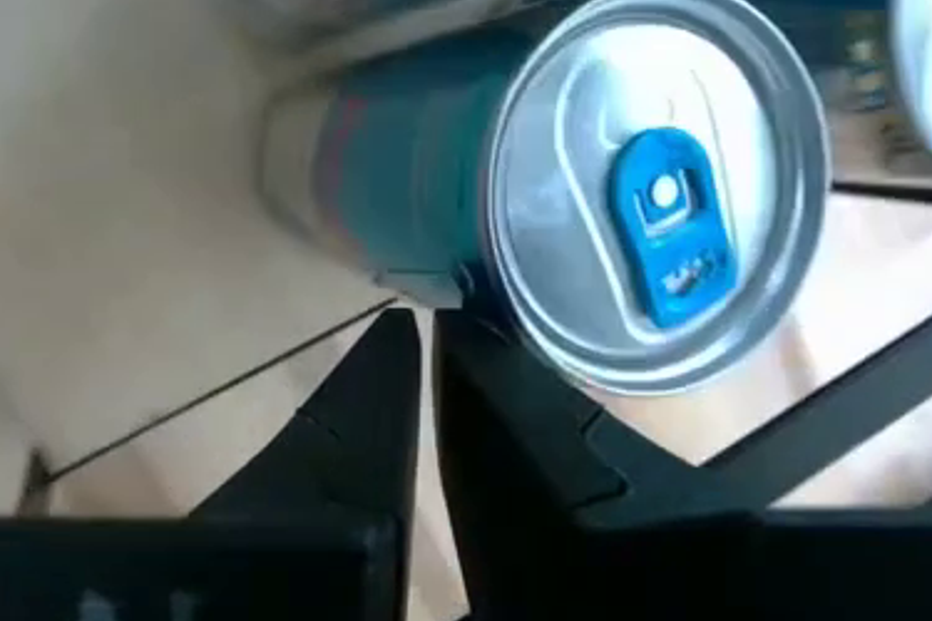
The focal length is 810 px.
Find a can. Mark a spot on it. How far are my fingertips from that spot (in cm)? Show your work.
Where the fingertips would meet: at (442, 350), depth ≈ 10.9 cm
Can: at (562, 172), depth ≈ 9.8 cm
Ahead = object depth - fingertip depth = 9.8 - 10.9 = -1.1 cm
Right of the fingertips ≈ 1.4 cm
Down from the fingertips ≈ -2.3 cm
Total distance = sqrt(ahead^2 + right^2 + down^2) = sqrt((-1.1)^2 + 1.4^2 + (-2.3)^2) = 2.9 cm
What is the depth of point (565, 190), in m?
0.099
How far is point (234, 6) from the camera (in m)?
0.210
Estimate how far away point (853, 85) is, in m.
0.118
